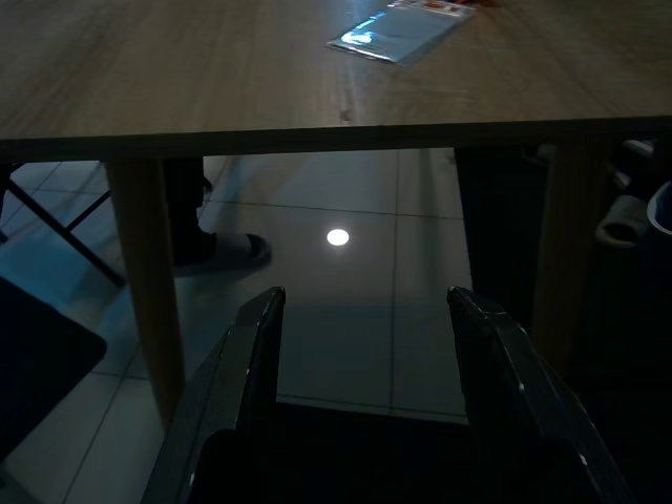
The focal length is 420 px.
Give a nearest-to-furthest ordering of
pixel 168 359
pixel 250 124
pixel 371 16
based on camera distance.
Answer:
pixel 250 124 → pixel 371 16 → pixel 168 359

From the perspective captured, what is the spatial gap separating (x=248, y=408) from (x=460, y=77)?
24.8 cm

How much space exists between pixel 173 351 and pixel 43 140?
0.381 meters

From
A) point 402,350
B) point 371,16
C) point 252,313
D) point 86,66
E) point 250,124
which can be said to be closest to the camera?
point 252,313

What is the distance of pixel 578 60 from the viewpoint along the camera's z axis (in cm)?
27.3

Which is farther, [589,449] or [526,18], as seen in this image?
[526,18]

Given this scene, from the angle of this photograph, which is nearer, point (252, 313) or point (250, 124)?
point (252, 313)

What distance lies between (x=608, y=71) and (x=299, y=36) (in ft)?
0.681

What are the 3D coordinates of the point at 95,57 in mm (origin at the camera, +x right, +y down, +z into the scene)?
(-168, -134, 291)

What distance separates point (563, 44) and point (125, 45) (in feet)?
1.018

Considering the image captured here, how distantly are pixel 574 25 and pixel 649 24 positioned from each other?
5.2 centimetres

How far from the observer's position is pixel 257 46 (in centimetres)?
29.8

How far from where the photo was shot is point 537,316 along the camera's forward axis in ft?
1.706

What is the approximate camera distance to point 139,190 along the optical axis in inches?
15.79

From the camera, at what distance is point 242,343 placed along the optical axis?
8.1cm

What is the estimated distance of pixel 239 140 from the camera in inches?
8.90

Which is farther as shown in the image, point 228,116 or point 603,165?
point 603,165

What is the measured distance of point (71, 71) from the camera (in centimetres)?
27.6

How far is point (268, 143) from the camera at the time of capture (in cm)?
22.7

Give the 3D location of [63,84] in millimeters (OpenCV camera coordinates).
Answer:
(-172, -105, 265)

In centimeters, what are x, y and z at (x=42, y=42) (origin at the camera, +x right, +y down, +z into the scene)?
(-21.7, -15.4, 31.0)

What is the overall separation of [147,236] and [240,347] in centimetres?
39.9

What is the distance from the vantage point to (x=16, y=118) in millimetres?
237
